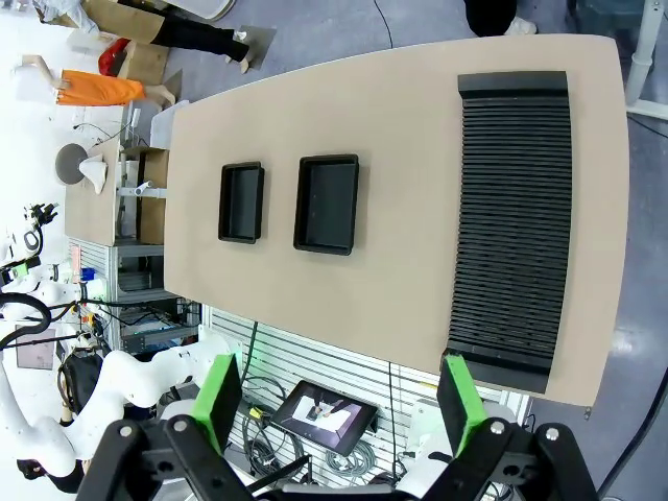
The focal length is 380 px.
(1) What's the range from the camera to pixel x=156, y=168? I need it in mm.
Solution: 2091 mm
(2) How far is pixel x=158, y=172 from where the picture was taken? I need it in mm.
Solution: 2077 mm
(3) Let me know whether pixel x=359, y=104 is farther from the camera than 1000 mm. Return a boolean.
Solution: false
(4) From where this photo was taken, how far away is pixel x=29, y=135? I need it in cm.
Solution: 239.1 cm
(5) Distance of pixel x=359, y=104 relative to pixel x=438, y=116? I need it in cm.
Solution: 17.0 cm
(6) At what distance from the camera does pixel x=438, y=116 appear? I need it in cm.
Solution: 60.0 cm
